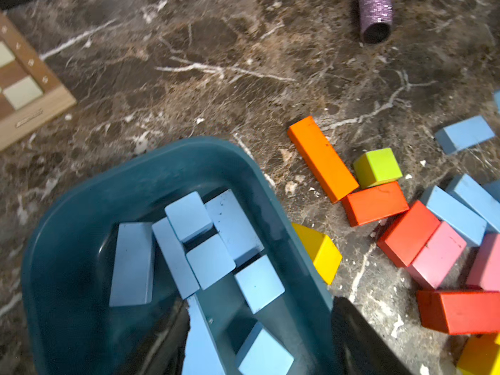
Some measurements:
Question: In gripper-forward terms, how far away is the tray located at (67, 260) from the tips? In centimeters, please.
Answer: Counting only the direction the gripper points, the tray located at (67, 260) is ahead of the jaw tips by 6.7 cm.

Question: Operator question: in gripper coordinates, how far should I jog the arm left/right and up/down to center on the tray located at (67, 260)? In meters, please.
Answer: In gripper coordinates, pointing the fingers straight at the tray located at (67, 260) calls for a shift of 0.138 m left and 0.046 m down.

